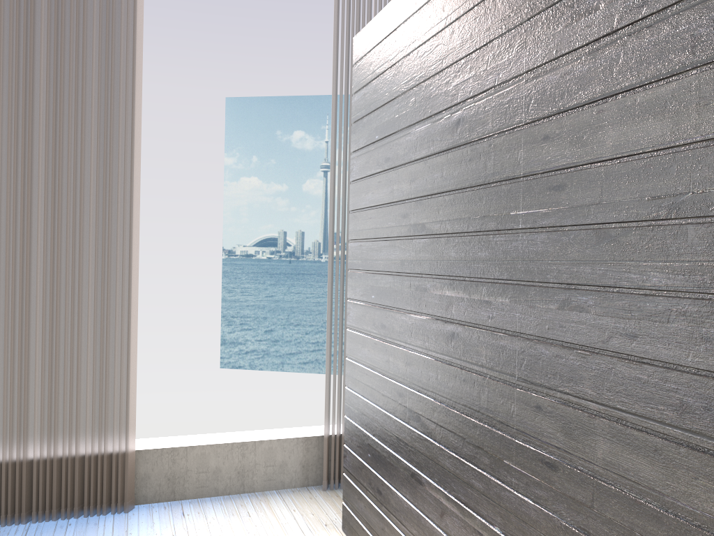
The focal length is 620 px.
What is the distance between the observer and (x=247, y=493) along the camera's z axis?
3.09 m

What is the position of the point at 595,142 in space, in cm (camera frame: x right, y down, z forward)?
(49, -26, 126)

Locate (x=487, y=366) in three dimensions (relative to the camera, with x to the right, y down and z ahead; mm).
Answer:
(344, 260, 1628)

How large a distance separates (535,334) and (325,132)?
3203 cm

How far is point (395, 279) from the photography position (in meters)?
2.21

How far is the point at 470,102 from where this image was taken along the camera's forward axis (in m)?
1.74

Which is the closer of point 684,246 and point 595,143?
point 684,246

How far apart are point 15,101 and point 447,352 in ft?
7.00

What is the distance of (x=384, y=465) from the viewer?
2267 millimetres

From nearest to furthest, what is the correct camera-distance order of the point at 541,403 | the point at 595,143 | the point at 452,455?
the point at 595,143 → the point at 541,403 → the point at 452,455

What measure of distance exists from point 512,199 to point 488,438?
623mm

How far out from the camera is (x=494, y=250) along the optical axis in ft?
5.28

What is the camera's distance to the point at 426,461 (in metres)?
1.95

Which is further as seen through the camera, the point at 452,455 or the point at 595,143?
the point at 452,455

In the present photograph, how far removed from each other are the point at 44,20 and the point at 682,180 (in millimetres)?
2669

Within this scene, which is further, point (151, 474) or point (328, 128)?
point (328, 128)

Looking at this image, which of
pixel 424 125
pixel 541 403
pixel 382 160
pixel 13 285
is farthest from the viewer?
pixel 13 285

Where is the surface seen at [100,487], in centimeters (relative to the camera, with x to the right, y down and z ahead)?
(-116, 99, 279)

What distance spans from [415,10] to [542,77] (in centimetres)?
81

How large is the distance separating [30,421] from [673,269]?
8.69 ft

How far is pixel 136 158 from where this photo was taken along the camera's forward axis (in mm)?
2825

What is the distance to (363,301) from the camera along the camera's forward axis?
2502 millimetres

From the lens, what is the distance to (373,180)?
7.95 ft
